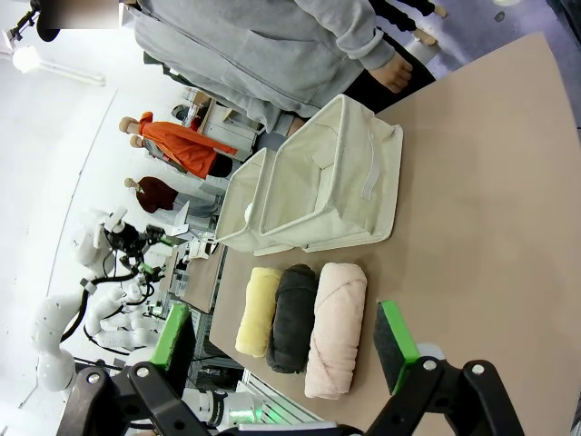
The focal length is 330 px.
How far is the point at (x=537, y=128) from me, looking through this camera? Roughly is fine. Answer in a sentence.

The point at (x=537, y=128) is at a depth of 12 inches.

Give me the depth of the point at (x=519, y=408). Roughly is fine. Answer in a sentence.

The point at (x=519, y=408) appears at a camera distance of 9 inches.

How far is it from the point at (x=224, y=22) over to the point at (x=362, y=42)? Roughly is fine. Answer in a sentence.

As the crow flies, the point at (x=224, y=22) to the point at (x=362, y=42) is 12 inches.

